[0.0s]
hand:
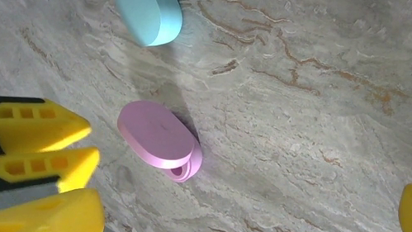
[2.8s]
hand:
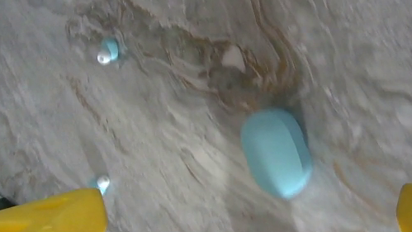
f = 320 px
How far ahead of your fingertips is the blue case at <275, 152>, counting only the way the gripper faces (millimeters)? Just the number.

102

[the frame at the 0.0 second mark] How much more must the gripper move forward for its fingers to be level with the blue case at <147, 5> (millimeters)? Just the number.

148

